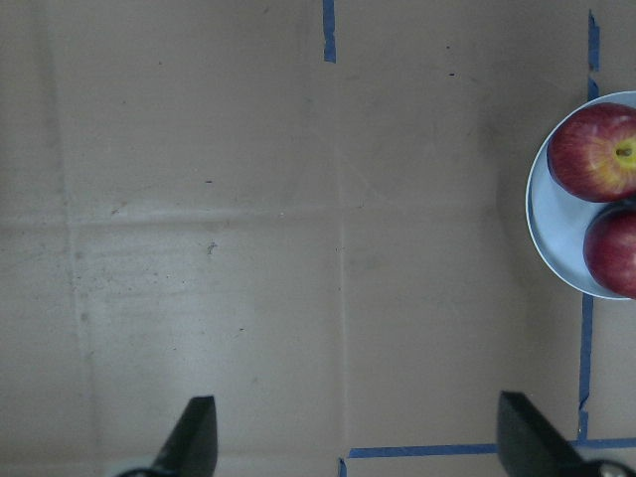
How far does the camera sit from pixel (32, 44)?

40.9 centimeters

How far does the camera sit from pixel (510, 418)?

13.5 centimeters

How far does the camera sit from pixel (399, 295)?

43.4 centimeters

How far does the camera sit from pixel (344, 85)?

41.4 centimeters

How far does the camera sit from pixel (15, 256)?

42.8 centimeters

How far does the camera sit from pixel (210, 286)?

43.3 centimeters

